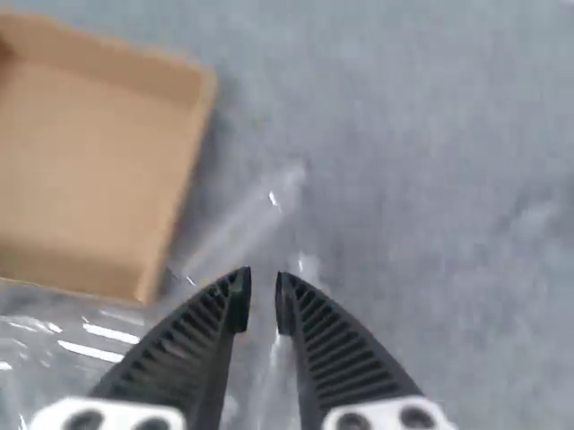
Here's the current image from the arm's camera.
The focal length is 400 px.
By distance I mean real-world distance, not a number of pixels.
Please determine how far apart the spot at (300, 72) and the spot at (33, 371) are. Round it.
30 cm
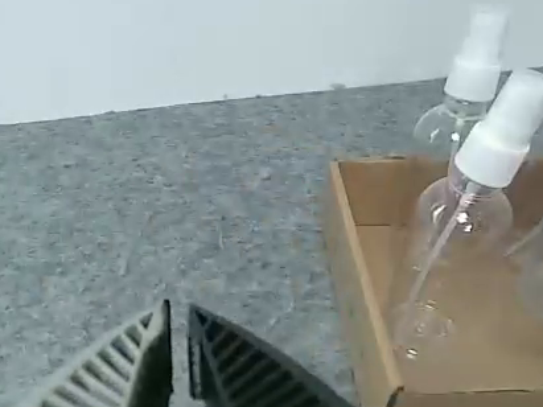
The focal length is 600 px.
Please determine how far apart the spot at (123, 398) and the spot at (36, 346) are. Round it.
24 cm
